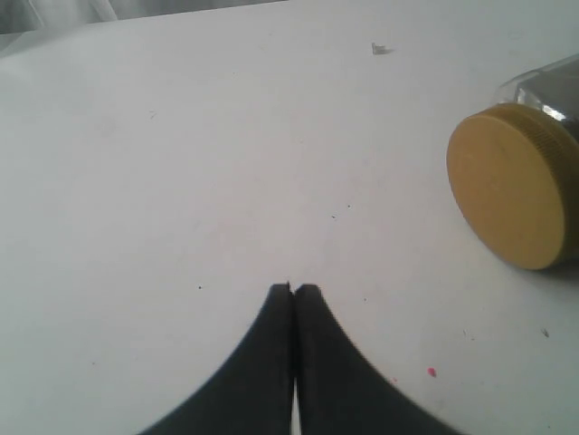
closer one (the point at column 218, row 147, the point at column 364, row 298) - The point at column 364, row 298.
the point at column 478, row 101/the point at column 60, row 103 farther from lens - The point at column 60, row 103.
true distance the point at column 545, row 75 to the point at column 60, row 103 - 0.50 m.
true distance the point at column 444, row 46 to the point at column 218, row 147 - 0.27 m.
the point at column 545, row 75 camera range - 0.25 m.
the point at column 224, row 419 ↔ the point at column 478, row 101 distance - 0.40 m.
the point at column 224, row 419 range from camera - 0.06 m.
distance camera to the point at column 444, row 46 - 0.49 m.
